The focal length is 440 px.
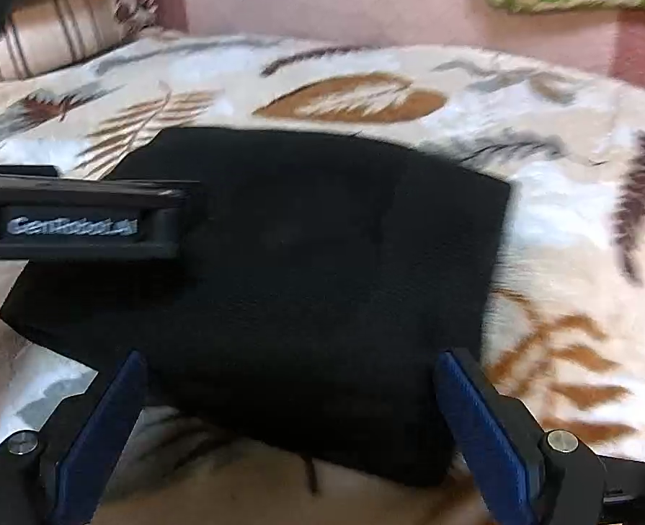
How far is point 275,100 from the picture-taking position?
1.196 ft

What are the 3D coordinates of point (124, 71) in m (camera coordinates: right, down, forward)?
(-0.224, -0.216, 0.436)

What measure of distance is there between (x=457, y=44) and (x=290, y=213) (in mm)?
440

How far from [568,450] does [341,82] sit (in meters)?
0.384

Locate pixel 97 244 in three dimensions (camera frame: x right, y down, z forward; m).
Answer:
(-0.060, -0.004, 0.107)

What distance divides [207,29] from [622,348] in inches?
25.97

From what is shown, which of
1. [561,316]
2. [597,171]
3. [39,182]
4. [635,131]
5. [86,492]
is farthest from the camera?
[635,131]

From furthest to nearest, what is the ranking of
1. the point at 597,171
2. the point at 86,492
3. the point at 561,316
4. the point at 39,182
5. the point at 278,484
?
the point at 597,171 > the point at 561,316 > the point at 278,484 > the point at 39,182 > the point at 86,492

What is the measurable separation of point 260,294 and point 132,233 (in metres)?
0.060

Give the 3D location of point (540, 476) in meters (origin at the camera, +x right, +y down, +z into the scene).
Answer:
(0.041, 0.040, 0.069)

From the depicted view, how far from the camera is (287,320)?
0.154 metres

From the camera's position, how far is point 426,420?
0.133 m

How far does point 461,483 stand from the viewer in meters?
0.134

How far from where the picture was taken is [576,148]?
0.974ft

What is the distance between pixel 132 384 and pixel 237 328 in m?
0.055

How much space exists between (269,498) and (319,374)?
0.049 meters

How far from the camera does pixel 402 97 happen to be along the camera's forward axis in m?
0.372

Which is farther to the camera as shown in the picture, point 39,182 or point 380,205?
point 380,205

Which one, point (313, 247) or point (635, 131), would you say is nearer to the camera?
point (313, 247)

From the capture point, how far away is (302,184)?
19.6cm

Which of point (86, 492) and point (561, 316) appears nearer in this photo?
point (86, 492)

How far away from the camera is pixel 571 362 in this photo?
0.532ft

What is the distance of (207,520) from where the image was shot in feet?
0.434
